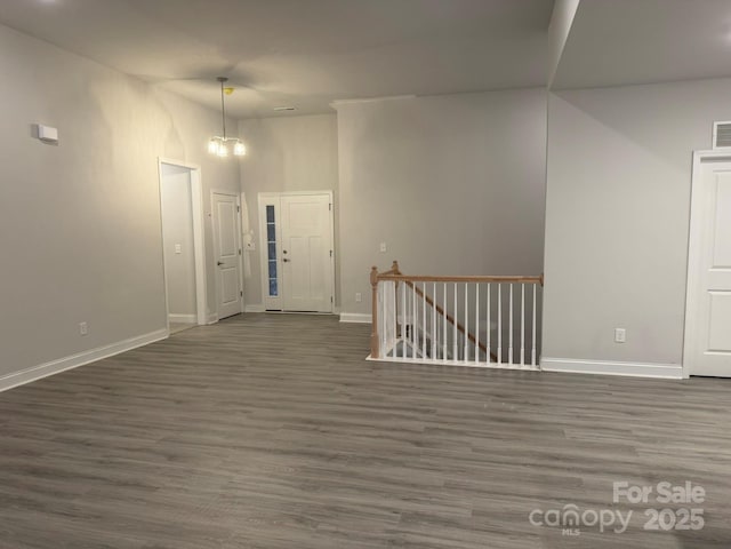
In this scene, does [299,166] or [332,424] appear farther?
[299,166]

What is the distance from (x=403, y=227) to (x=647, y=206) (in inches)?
130

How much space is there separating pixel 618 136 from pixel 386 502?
3731 millimetres

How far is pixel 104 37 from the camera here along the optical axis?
4.56 m

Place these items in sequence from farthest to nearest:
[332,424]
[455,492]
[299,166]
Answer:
1. [299,166]
2. [332,424]
3. [455,492]

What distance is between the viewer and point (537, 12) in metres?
4.04

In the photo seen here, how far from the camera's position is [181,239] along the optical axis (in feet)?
23.8

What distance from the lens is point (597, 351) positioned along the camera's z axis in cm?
460

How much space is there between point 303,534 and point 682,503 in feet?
6.22

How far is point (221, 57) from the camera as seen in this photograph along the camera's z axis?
5090 mm

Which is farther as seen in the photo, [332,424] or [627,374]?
[627,374]

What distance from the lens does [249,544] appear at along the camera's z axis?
7.18ft

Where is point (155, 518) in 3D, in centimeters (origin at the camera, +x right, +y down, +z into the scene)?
(-103, 119, 240)

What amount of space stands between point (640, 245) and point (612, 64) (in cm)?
164

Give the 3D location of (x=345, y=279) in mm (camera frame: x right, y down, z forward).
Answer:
(-300, 77, 7352)

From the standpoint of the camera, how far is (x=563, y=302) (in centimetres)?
463

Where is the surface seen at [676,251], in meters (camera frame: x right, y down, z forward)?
(2.78, -0.21, 4.38)

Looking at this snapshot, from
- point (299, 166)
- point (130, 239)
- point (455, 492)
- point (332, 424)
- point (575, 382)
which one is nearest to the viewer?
point (455, 492)

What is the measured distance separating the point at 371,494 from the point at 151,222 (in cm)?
482

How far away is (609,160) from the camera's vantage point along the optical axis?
4414 millimetres

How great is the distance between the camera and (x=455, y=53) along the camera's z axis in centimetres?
504

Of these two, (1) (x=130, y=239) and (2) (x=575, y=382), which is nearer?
(2) (x=575, y=382)

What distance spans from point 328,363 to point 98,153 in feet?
11.0
